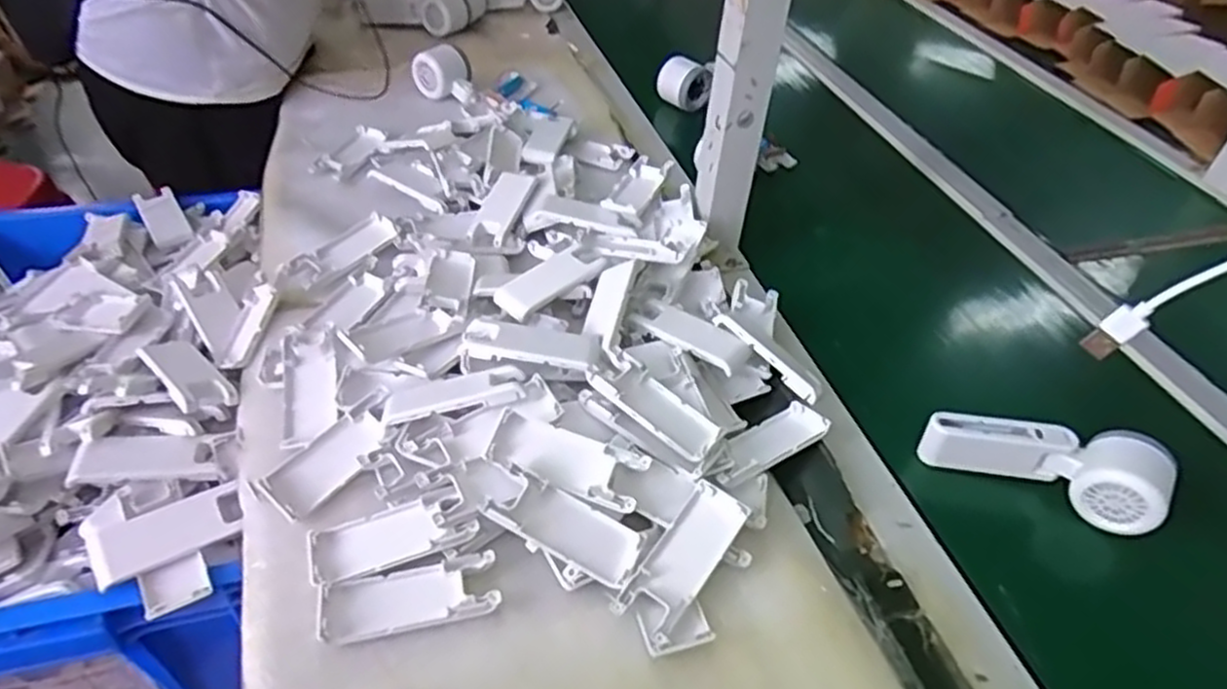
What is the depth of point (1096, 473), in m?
0.527
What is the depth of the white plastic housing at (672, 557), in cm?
46.2
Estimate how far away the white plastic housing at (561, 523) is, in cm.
47.1
